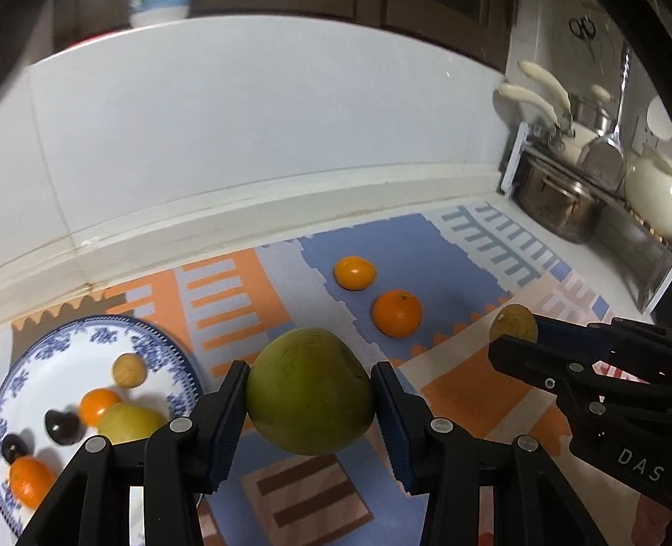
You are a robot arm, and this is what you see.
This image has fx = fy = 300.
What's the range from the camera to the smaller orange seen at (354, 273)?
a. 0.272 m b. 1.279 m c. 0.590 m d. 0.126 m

a

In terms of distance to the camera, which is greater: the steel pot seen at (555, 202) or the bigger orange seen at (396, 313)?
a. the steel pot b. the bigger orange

a

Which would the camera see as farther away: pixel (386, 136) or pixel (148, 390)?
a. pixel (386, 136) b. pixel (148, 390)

a

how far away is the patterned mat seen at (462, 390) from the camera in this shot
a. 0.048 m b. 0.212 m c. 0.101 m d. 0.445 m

b

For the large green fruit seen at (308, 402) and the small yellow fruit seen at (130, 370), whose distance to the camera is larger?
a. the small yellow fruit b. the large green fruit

a

